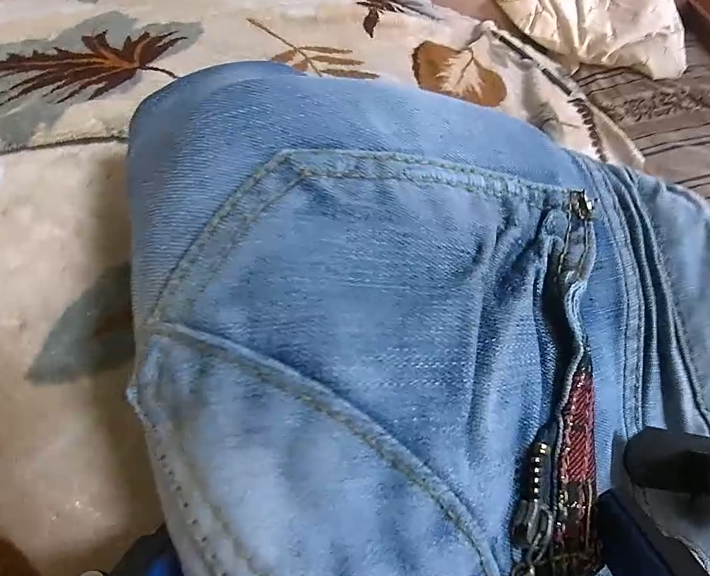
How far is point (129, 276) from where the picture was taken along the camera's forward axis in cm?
12.8

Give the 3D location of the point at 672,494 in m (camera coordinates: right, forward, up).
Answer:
(0.104, 0.101, -0.064)

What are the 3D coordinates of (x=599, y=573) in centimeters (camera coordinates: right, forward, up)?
(6.3, 8.1, -7.3)

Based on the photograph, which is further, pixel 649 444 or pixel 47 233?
pixel 47 233

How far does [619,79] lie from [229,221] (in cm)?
77.6

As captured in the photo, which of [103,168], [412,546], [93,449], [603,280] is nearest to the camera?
[412,546]

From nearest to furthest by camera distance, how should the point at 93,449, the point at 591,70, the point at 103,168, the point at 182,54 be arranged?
1. the point at 93,449
2. the point at 103,168
3. the point at 182,54
4. the point at 591,70

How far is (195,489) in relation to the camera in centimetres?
6.7

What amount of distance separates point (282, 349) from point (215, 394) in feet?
0.047

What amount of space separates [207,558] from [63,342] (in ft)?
0.269

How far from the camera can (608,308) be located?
4.61 inches

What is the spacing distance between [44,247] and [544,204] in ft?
0.517

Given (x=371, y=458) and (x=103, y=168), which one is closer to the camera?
(x=371, y=458)

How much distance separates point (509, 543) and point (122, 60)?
0.265 meters

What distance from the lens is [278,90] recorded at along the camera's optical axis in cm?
9.4

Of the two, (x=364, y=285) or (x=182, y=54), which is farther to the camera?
(x=182, y=54)

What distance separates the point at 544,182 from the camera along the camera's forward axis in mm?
118

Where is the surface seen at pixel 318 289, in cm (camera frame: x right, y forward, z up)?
(-0.7, 8.2, 0.0)

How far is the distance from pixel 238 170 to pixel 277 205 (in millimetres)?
12

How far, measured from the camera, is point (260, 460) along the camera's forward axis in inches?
2.72

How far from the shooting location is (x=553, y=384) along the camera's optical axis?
96 millimetres

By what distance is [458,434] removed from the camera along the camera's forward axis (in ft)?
0.266

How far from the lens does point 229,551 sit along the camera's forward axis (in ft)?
0.206
